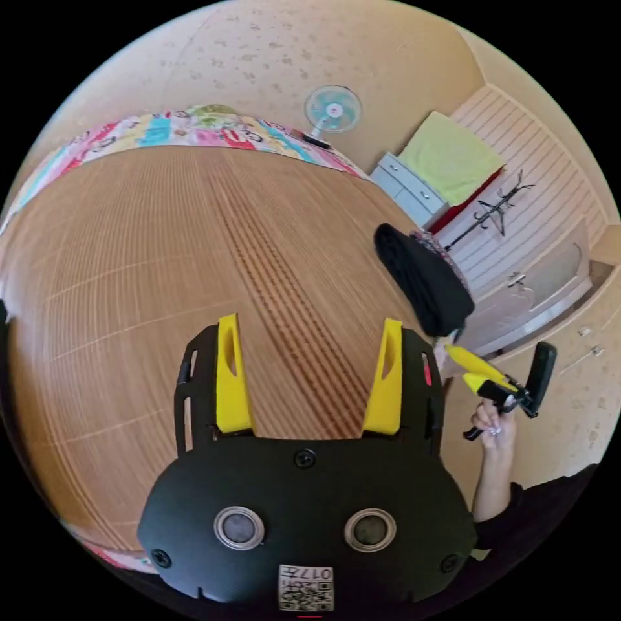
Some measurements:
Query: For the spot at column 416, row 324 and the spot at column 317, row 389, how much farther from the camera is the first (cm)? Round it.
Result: 18 cm farther.
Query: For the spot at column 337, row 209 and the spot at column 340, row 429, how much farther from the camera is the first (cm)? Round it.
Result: 28 cm farther.
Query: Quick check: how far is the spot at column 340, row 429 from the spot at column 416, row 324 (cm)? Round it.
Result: Just about 32 cm.
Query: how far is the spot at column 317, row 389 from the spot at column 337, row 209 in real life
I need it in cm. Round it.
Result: Just about 50 cm.
